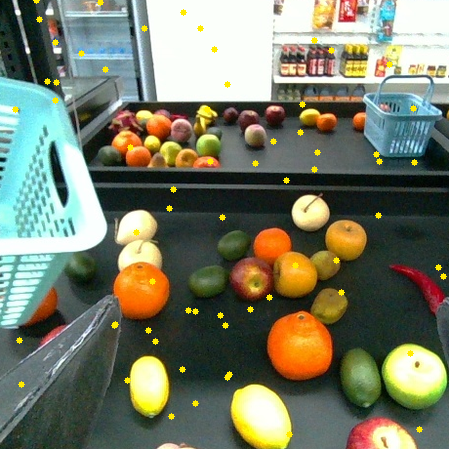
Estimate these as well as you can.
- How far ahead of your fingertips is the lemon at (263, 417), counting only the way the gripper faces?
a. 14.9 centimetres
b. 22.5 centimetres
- b
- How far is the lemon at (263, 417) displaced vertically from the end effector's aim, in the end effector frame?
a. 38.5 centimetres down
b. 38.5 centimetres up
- a
